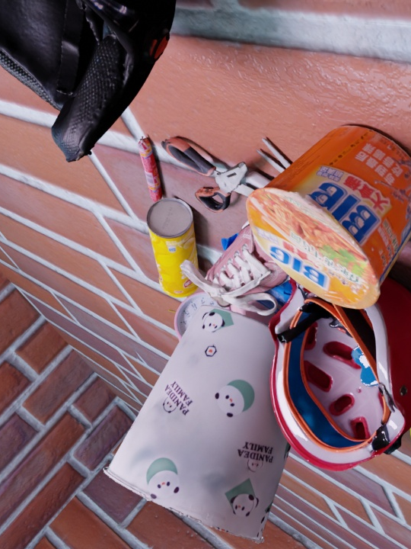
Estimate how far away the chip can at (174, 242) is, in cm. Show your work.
Opposite edges: (167, 197), (178, 298)
Actual size across the line of sight ≈ 16.2 cm
Size in the image = √((178 − 167)² + (298 − 197)²) = 102 px
Focal length ≈ 700 px
Distance from the camera = focal length × actual size ÷ size in the image = 700 × 16.2 ÷ 102 = 111.2 cm
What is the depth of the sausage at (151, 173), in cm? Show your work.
Opposite edges: (143, 136), (157, 200)
Actual size across the line of sight ≈ 9.5 cm
Size in the image = √((157 − 143)² + (200 − 136)²) = 66 px
Distance from the camera = focal length × actual size ÷ size in the image = 700 × 9.5 ÷ 66 = 100.8 cm
